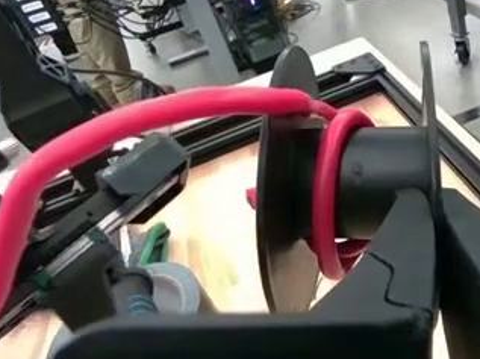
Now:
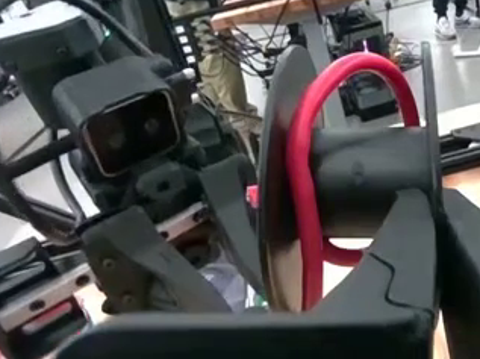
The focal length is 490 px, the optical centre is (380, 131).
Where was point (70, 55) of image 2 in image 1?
moved
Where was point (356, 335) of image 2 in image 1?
on the gripper
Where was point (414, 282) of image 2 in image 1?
on the gripper
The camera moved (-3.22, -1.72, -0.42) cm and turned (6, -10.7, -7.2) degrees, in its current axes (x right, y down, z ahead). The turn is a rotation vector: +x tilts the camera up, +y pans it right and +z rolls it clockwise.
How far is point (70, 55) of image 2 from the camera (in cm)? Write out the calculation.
In image 1: it moved, so can't triangulate
Depth by eye ≈ 26.4 cm
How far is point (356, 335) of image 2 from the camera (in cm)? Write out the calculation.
In image 1: it moves with the camera, so can't triangulate
Depth by eye ≈ 3.4 cm
